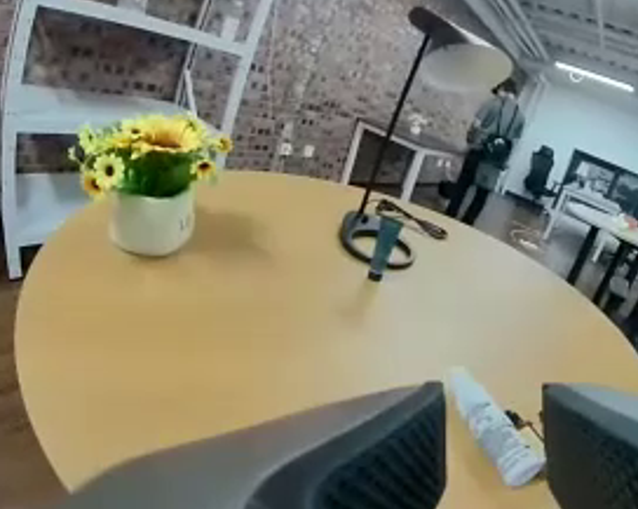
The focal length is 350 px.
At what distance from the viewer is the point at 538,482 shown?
27.8 cm

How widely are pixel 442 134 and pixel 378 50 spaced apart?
179.3cm

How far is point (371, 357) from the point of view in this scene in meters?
0.43

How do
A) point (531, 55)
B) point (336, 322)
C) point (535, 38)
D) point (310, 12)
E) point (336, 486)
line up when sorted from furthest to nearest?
point (531, 55)
point (535, 38)
point (310, 12)
point (336, 322)
point (336, 486)

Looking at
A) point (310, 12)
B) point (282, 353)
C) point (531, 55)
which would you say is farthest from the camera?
point (531, 55)

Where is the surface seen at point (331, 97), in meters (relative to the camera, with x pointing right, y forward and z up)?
(0.042, 2.936, 1.317)

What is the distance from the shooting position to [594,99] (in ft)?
11.95

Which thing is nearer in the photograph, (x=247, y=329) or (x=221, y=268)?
(x=247, y=329)

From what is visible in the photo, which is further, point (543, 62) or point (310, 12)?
point (543, 62)

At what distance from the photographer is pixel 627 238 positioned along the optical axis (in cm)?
163.7

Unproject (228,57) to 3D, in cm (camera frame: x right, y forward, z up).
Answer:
(-66.2, 224.1, 122.1)

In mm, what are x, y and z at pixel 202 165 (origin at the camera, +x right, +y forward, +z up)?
(-154, 484, 110)

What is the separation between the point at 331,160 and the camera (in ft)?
10.91

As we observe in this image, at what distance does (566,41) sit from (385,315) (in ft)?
17.04

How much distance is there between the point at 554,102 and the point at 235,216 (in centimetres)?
534.5

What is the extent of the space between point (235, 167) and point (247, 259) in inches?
90.79

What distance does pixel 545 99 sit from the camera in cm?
416.1

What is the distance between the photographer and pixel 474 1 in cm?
316.5

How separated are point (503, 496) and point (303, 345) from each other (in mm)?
263

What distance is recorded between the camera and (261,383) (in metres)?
0.38

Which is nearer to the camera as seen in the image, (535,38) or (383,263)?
(383,263)

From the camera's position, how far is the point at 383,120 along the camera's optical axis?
137.83 inches

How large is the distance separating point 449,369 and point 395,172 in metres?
3.84
